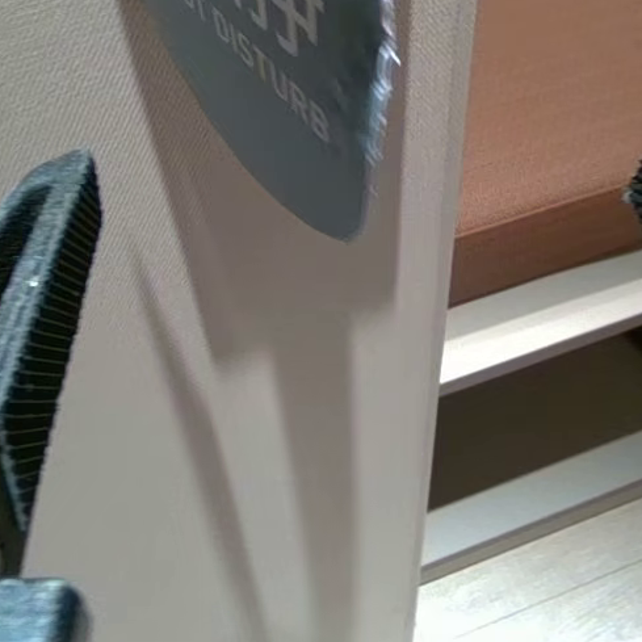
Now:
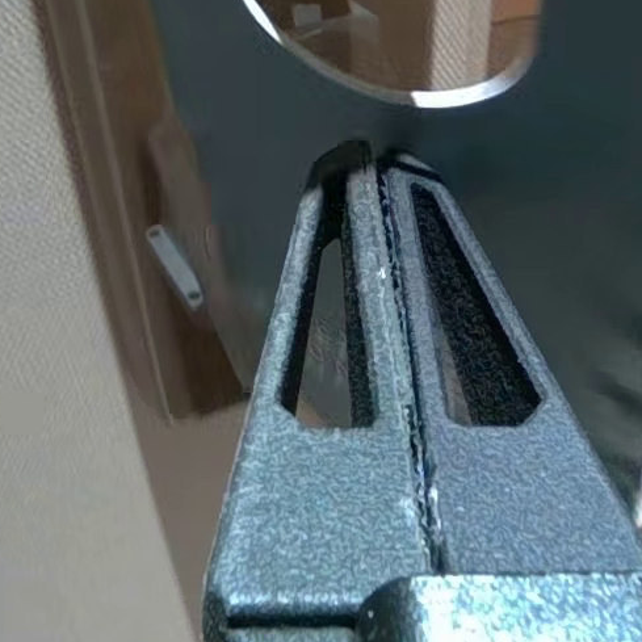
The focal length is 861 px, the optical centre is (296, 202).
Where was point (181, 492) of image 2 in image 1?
[180, 153]
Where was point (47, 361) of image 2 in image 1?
out of view
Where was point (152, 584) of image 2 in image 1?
[154, 259]
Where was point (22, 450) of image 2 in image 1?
[10, 76]
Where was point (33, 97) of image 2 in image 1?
out of view
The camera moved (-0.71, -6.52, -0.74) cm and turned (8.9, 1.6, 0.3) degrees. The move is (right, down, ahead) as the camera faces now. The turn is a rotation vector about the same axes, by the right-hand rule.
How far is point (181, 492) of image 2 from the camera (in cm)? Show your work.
Same point in image 1: (180, 153)
Lens distortion: small
Corrected for the turn = (180, 153) rotated by (-8.9, -1.6, -0.3) degrees = (155, 288)
Disparity in y = 288 - 492 = -204 px
Pixels from centre = 288 - 202 = 86 px
Depth = (focal length * move down - pixels from centre * move ahead) / disparity = (861 * (-6.52) - 86 * (-0.74)) / (-204) = (-5613.72 - (-63.64)) / (-204) = -5550.08 / (-204) = 27.2 cm
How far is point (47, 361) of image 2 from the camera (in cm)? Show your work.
Same point in image 1: out of view, so can't triangulate
Depth by eye: about 21.9 cm
